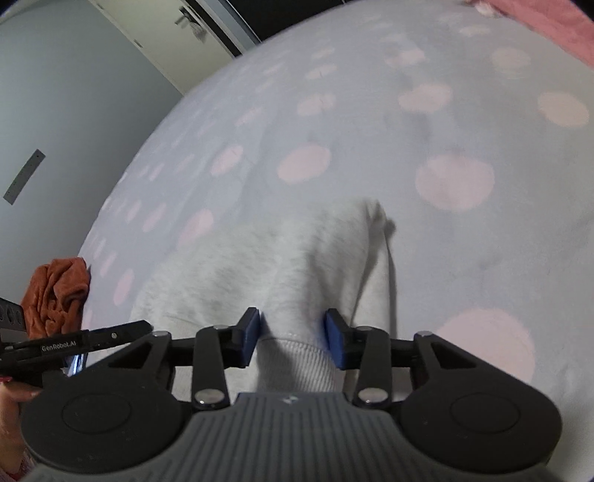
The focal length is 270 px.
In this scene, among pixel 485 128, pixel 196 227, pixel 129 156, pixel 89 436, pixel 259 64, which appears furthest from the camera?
pixel 129 156

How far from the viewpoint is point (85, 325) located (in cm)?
46.1

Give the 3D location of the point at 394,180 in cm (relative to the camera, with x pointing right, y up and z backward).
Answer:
(9.0, 6.1, -22.6)

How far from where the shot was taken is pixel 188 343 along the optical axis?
0.088m

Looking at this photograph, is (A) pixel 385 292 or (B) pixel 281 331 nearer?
(B) pixel 281 331

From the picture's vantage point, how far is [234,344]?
0.095 metres

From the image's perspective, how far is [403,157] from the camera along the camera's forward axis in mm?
236

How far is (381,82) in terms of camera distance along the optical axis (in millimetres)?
330

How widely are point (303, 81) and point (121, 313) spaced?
531 mm

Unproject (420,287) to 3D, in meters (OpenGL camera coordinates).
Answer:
(0.084, -0.025, -0.167)

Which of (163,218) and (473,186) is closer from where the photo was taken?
(473,186)

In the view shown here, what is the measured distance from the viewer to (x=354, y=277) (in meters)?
0.155

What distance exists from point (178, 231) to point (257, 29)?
2267mm

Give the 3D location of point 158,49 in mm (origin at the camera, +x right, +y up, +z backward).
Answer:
(-1211, 1823, -1822)

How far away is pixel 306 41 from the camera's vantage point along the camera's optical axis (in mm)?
685

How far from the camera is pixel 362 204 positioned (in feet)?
0.569

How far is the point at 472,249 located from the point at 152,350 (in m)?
0.186

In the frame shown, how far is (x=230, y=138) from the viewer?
491mm

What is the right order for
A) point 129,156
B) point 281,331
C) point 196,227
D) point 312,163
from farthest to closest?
point 129,156, point 196,227, point 312,163, point 281,331

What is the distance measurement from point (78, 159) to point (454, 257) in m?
2.163

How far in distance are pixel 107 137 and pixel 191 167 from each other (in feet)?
5.881

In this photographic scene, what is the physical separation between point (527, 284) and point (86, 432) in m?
0.207

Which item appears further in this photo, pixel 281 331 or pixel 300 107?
pixel 300 107
